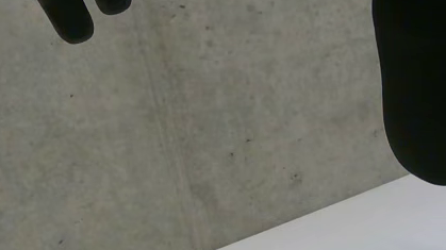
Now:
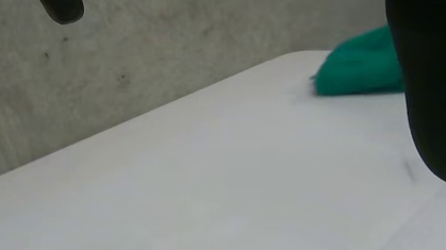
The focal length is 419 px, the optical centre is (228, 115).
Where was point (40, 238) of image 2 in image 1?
out of view
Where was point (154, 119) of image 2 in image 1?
[325, 219]
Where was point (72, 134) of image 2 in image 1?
[248, 228]
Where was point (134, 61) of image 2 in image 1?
[306, 161]
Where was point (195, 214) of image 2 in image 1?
out of view
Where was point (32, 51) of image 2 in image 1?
[221, 152]
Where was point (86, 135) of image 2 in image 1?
[260, 229]
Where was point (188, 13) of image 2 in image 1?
[358, 115]
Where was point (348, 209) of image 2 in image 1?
out of view
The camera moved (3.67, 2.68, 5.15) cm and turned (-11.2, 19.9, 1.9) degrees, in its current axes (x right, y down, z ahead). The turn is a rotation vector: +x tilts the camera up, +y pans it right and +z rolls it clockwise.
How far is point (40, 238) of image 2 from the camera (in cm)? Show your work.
Same point in image 1: out of view, so can't triangulate
Depth by eye: about 41.8 cm
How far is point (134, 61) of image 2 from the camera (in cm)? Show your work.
Same point in image 1: (306, 161)
Lens distortion: small
Corrected for the turn = (306, 161) rotated by (11.2, -19.9, -1.9) degrees = (159, 78)
Parallax in x = 159 - 134 = 25 px
Pixels from centre = 159 - 228 = -69 px
Depth = (focal length * move right - pixels from centre * move ahead) / parallax = (419 * 3.67 - (-69) * 5.15) / 25 = (1537.73 - (-355.35)) / 25 = 1893.08 / 25 = 75.7 cm
